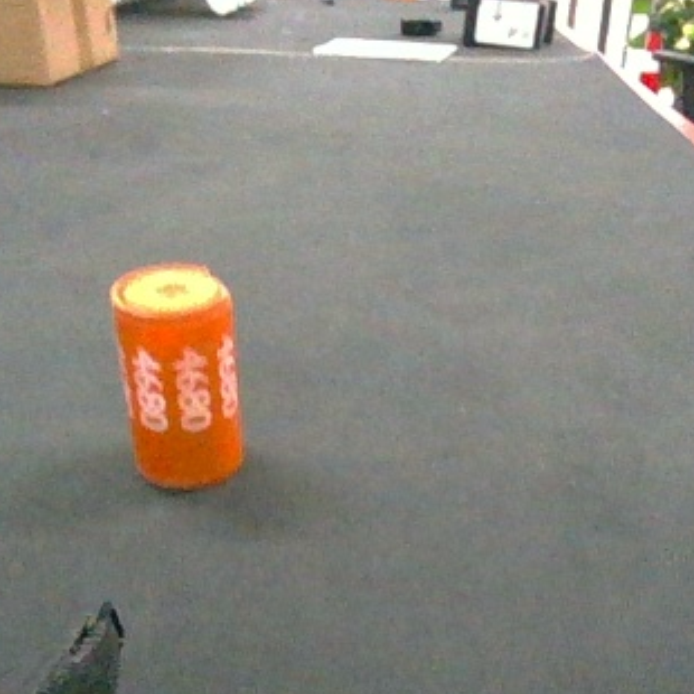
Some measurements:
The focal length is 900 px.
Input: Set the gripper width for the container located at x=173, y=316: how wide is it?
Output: ~1.7 inches
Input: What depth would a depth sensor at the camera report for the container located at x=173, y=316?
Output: ~13.0 inches
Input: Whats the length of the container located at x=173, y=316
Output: ~3.5 inches
